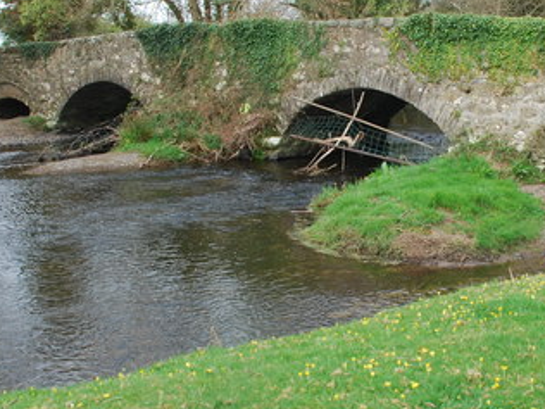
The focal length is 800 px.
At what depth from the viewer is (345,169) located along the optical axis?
21.1 metres

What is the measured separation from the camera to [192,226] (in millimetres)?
14595

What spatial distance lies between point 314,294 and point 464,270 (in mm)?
2408

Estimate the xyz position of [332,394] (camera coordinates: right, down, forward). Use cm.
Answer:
(41, 129, 545)

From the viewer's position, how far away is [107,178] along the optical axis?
65.3 ft

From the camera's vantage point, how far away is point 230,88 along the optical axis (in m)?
23.3

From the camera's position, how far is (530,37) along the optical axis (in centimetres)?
1631

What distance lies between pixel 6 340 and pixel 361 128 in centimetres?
1589

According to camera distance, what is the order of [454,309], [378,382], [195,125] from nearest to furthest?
[378,382] < [454,309] < [195,125]

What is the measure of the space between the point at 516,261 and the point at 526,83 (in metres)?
6.18

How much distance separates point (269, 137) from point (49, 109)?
474 inches

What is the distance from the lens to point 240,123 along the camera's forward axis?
74.2ft

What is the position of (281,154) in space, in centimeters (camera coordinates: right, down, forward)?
(29, -142, 2276)

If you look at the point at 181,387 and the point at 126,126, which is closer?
the point at 181,387

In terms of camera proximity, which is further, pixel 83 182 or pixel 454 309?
pixel 83 182

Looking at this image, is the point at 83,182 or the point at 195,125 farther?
the point at 195,125

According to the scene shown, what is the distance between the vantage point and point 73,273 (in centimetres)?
1185

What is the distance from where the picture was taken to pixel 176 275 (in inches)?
456

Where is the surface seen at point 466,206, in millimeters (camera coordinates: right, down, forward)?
(3312, 29, 13391)

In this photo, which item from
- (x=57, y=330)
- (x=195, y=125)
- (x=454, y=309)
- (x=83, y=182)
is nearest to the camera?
(x=454, y=309)

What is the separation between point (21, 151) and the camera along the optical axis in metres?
26.2

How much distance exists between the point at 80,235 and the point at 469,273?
6753 millimetres

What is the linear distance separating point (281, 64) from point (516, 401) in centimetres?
1759
